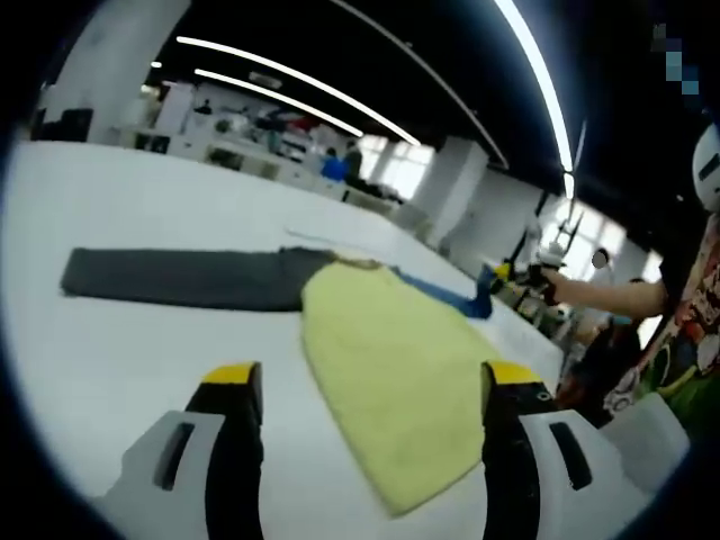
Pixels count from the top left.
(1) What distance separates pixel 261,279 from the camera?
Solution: Approx. 28.7 cm.
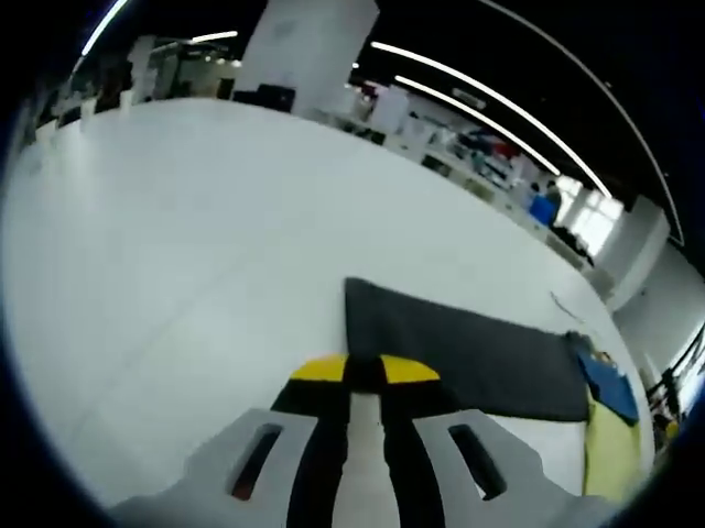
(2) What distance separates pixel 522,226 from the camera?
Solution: Approx. 191.1 cm.
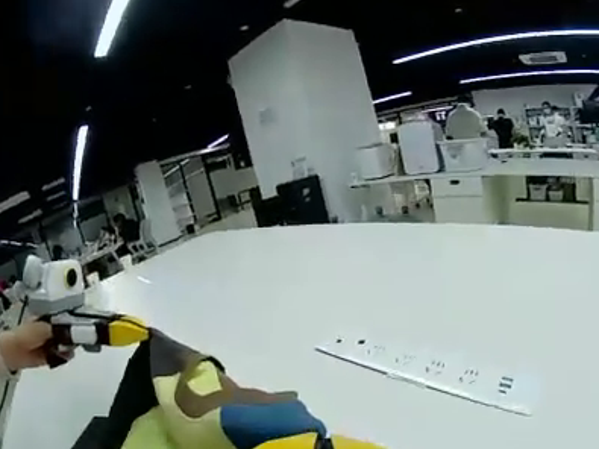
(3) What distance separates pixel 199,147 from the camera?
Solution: Approx. 598.8 cm.
